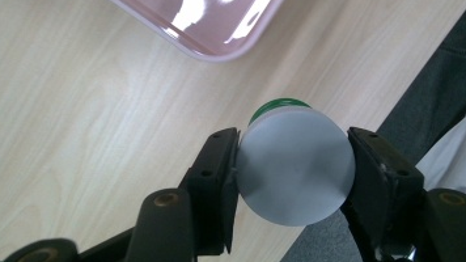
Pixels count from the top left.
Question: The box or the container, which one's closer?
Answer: the container

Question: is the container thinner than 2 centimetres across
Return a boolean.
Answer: false

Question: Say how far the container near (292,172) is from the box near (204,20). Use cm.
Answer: 21.0 centimetres

